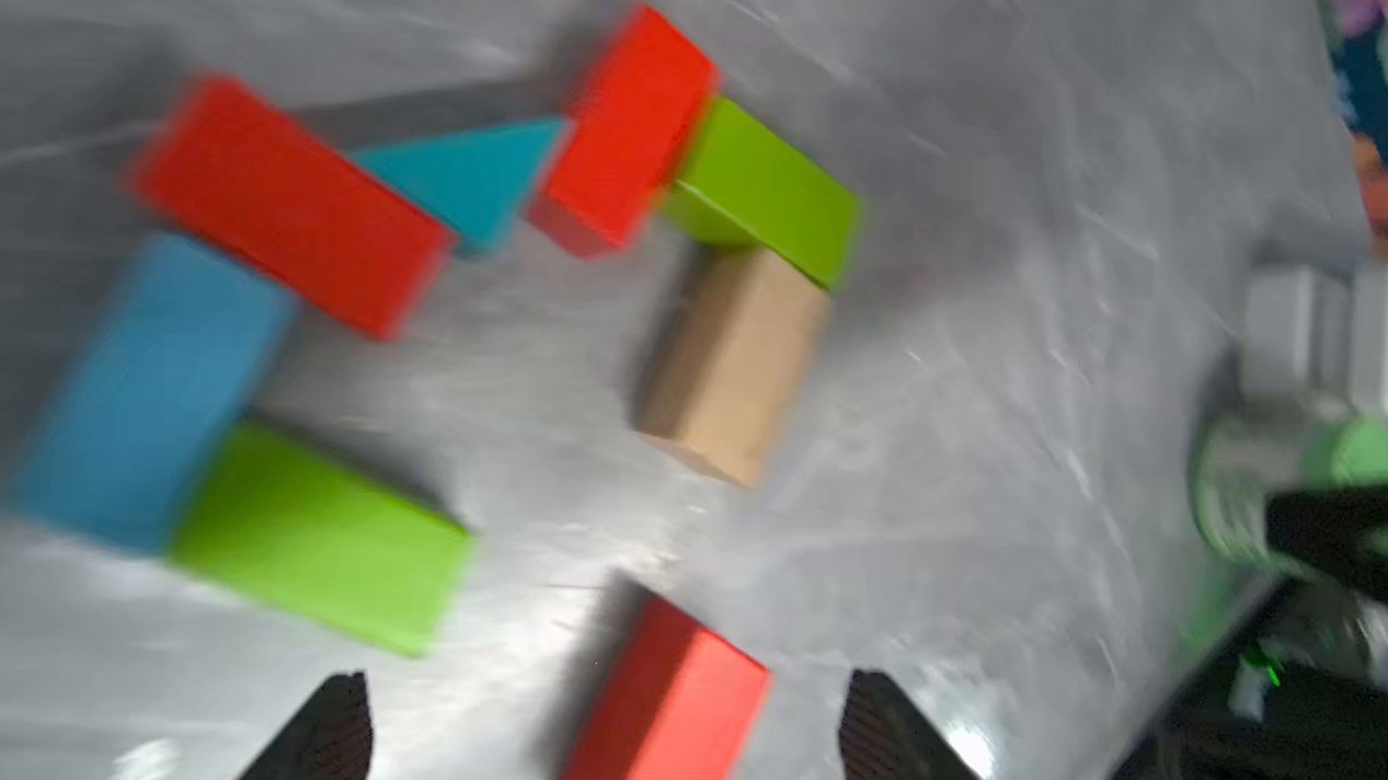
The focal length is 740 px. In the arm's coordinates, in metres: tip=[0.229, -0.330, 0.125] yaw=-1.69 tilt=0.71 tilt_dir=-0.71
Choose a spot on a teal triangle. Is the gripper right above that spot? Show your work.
Teal triangle: at (469, 178)
Going straight down, the gripper lands at: (473, 558)
Error right in the picture ≈ -0.004 m
Error up in the picture ≈ 0.084 m
Picture right, in the arm's axes = (cos(yaw), sin(yaw)) = (cos(-1.69), sin(-1.69)) = (-0.119, -0.993)
Picture up, in the arm's axes = (-sin(yaw), cos(yaw)) = (0.993, -0.119)
Move = error right * picture right + error up * picture up = -0.004 * (-0.119, -0.993) + 0.084 * (0.993, -0.119) = (0.084, -0.006) m
Goal = tip + move = (0.229, -0.330) + (0.084, -0.006) = (0.313, -0.336) m
Distance to move = sqrt(0.084^2 + (-0.006)^2) = 0.084 m
Lined up (within 0.02 m)? 0.084 >= 0.02, so no
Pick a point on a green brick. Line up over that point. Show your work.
Green brick: at (294, 529)
Going straight down, the gripper lands at: (473, 558)
Error right in the picture ≈ -0.038 m
Error up in the picture ≈ 0.010 m
Picture right, in the arm's axes = (cos(yaw), sin(yaw)) = (cos(-1.69), sin(-1.69)) = (-0.119, -0.993)
Picture up, in the arm's axes = (-sin(yaw), cos(yaw)) = (0.993, -0.119)
Move = error right * picture right + error up * picture up = -0.038 * (-0.119, -0.993) + 0.010 * (0.993, -0.119) = (0.014, 0.037) m
Goal = tip + move = (0.229, -0.330) + (0.014, 0.037) = (0.243, -0.293) m
Distance to move = sqrt(0.014^2 + 0.037^2) = 0.040 m
Already lined up (within 0.02 m)? 0.040 >= 0.02, so no
